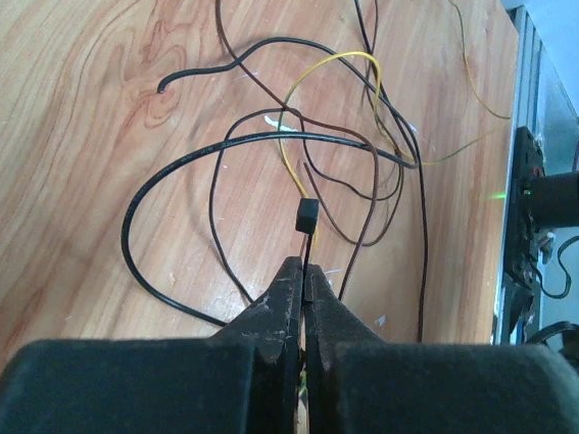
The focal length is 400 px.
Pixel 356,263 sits 26 centimetres from the camera.
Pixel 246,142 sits 21 centimetres from the camera.
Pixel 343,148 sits 27 centimetres from the camera.
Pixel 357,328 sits 8 centimetres from the camera.
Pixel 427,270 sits 32 centimetres from the camera.
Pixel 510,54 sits 50 centimetres from the camera.
